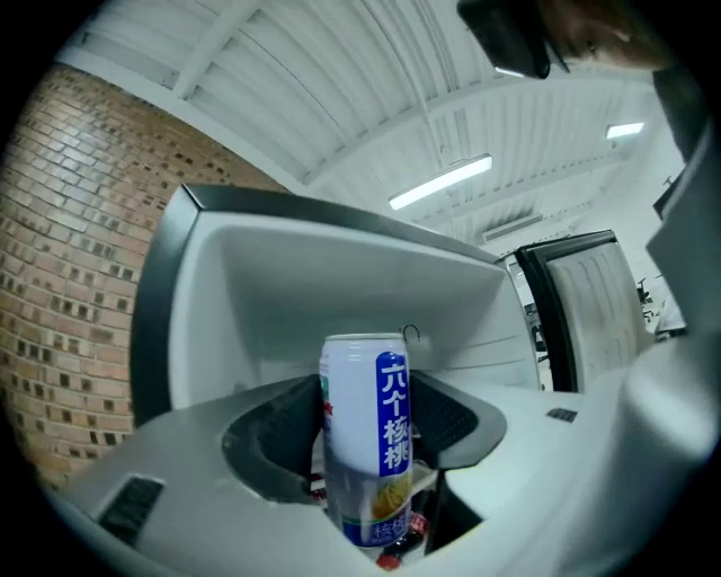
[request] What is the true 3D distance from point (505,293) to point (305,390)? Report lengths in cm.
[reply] 32.6
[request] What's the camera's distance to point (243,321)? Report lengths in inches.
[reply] 5.9
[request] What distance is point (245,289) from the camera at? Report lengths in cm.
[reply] 13.5
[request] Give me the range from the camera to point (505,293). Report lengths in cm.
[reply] 24.4
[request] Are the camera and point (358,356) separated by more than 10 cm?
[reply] No.
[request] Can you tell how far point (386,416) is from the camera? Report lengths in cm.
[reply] 6.8
